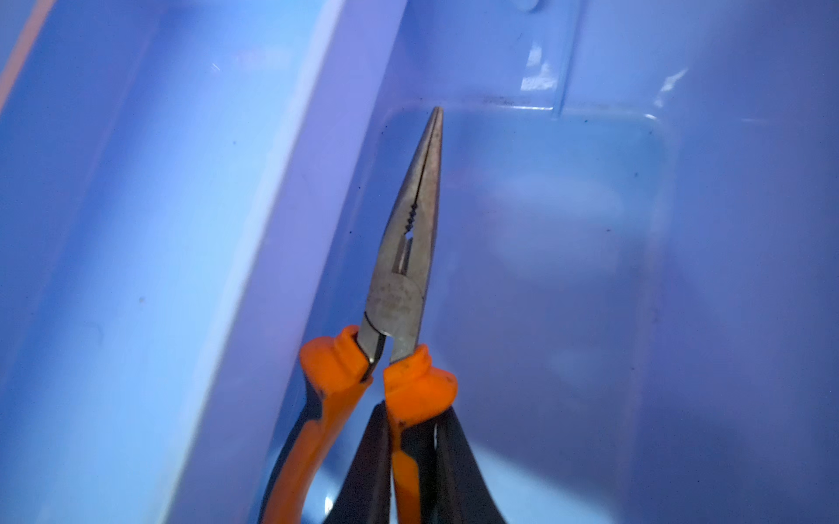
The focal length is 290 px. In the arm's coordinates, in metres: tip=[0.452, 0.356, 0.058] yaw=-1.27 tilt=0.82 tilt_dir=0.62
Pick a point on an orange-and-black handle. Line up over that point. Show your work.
Orange-and-black handle: pixel (333, 361)
Where the gripper would land: (411, 423)
Offset right in the picture ≈ -0.016 m
Offset up in the picture ≈ 0.019 m
Picture right, in the arm's axes = (cos(yaw), sin(yaw)) = (cos(-1.27), sin(-1.27)) = (0.296, -0.955)
Picture up, in the arm's axes = (-sin(yaw), cos(yaw)) = (0.955, 0.296)
Move = offset right * picture right + offset up * picture up = -0.016 * (0.296, -0.955) + 0.019 * (0.955, 0.296) = (0.013, 0.021) m
New position = tip + move = (0.452, 0.356) + (0.013, 0.021) = (0.465, 0.377) m
Length of the move = sqrt(0.013^2 + 0.021^2) = 0.025 m
Already lined up (within 0.02 m)? 0.025 >= 0.02, so no
